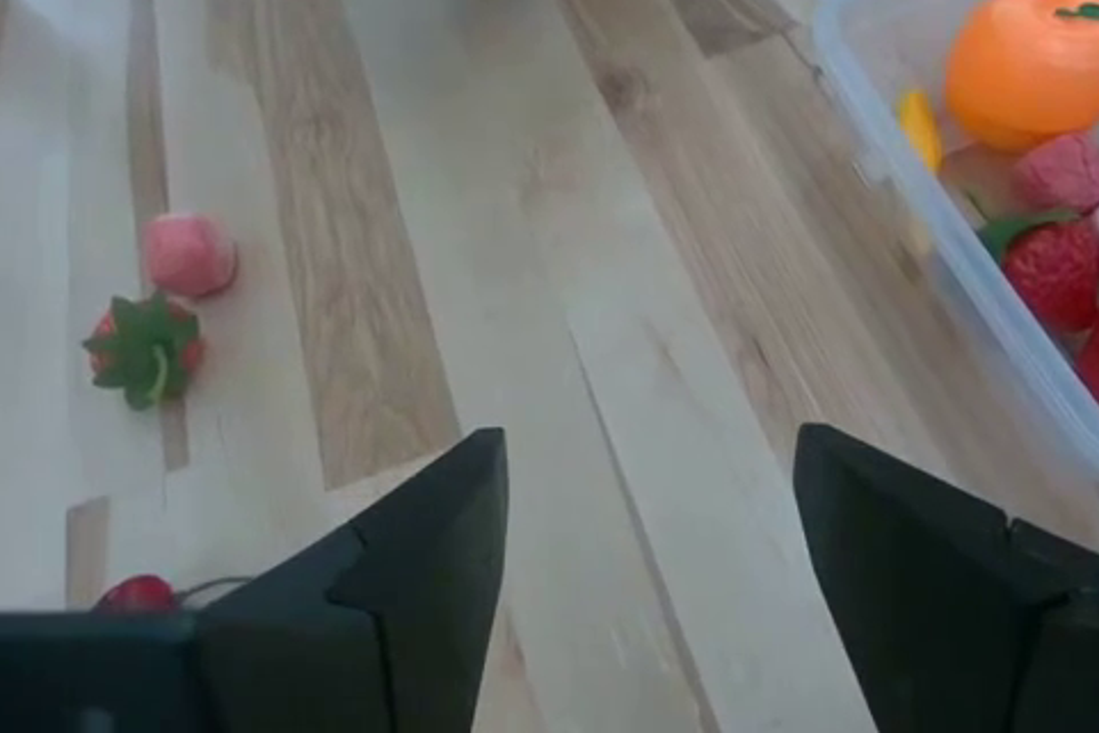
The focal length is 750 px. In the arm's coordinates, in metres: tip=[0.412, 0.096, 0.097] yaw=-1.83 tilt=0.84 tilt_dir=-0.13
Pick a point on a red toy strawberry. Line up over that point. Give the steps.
Red toy strawberry: at (147, 345)
Going straight down, the gripper lands at: (676, 572)
Offset right in the picture ≈ -0.165 m
Offset up in the picture ≈ 0.069 m
Picture right, in the arm's axes = (cos(yaw), sin(yaw)) = (cos(-1.83), sin(-1.83)) = (-0.256, -0.967)
Picture up, in the arm's axes = (-sin(yaw), cos(yaw)) = (0.967, -0.256)
Move = offset right · picture right + offset up · picture up = -0.165 · (-0.256, -0.967) + 0.069 · (0.967, -0.256) = (0.109, 0.142) m
Target = tip + move = (0.412, 0.096) + (0.109, 0.142) = (0.521, 0.238) m
Length of the move = √(0.109² + 0.142²) = 0.179 m
Lined up already (within 0.02 m)? 0.179 ≥ 0.02, so no
